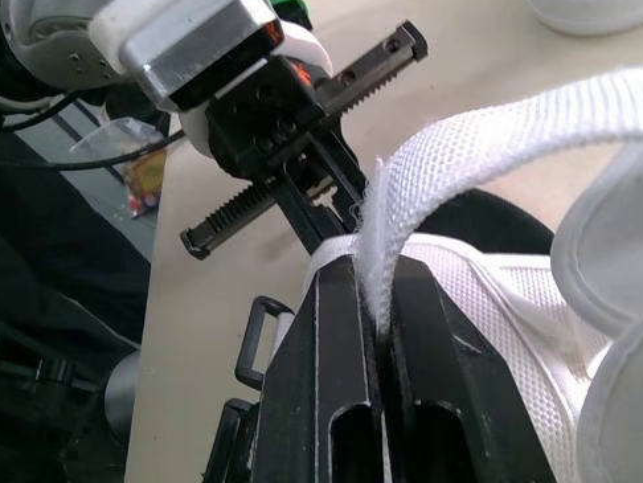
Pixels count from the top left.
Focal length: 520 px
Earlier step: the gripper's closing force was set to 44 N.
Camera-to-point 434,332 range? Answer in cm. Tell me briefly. 6.8cm, roughly.
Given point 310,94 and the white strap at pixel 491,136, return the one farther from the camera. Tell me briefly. It's point 310,94.
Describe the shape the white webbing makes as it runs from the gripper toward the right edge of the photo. It rises from the gripper and bends over to the right in a curved arch.
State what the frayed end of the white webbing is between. The black gripper fingers
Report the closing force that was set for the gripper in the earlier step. The gripper's closing force was set to 44 N.
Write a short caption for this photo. Robot gripper holding a white strap
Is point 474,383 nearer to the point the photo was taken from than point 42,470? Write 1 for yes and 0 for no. 1
